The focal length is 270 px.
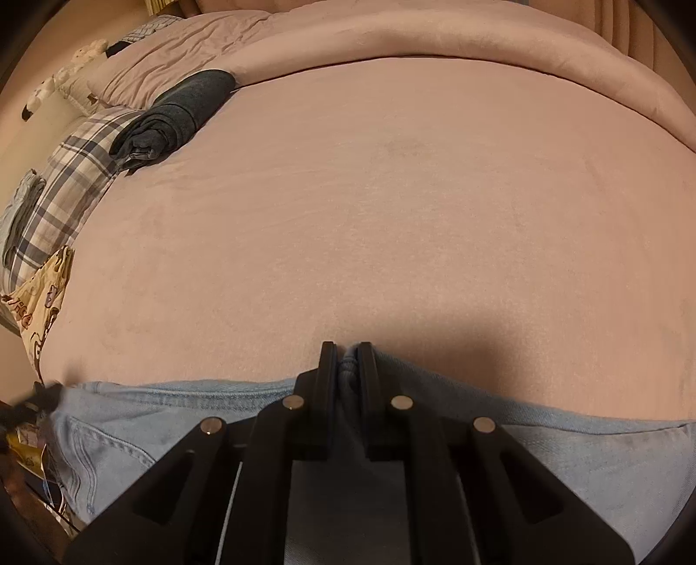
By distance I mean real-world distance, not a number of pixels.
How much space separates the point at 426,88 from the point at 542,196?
0.19m

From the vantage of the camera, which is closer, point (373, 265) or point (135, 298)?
point (373, 265)

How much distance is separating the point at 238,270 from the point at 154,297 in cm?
8.7

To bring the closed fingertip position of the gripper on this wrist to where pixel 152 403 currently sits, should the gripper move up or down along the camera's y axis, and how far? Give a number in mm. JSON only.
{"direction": "down", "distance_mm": 39}

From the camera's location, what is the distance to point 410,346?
0.12m

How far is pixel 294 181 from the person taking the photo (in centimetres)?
18.9

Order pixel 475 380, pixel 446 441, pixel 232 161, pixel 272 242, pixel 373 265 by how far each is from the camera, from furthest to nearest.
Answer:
pixel 232 161, pixel 272 242, pixel 373 265, pixel 475 380, pixel 446 441

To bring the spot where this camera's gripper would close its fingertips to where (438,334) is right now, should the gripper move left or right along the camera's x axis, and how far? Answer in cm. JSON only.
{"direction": "right", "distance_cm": 4.0}

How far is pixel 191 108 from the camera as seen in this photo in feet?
1.00

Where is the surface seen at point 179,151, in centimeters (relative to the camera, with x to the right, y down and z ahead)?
(-26.2, -20.7, 31.5)

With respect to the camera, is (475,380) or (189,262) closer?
(475,380)

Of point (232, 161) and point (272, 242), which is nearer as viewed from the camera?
point (272, 242)

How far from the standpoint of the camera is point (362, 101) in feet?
0.78

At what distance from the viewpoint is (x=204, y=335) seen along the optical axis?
0.14 metres

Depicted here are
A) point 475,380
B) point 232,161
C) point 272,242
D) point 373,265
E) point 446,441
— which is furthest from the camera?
point 232,161

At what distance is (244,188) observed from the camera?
20.3 cm

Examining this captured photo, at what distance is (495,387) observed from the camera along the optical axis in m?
0.10

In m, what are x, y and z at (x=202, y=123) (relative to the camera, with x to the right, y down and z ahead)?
(-0.248, -0.276, 0.343)

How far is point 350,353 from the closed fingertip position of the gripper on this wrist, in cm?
1.4

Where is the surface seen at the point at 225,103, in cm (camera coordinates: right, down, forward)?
(-22.8, -34.0, 37.5)

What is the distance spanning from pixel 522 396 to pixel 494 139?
7.43 inches

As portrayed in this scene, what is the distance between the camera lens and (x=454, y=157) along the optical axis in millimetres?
166

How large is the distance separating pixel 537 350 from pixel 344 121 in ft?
0.79

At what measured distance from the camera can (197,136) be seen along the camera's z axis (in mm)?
323

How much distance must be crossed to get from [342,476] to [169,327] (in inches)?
5.66

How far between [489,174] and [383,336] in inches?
5.15

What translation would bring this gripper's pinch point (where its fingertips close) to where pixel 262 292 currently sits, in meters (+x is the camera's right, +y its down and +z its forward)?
(-0.049, -0.032, 0.017)
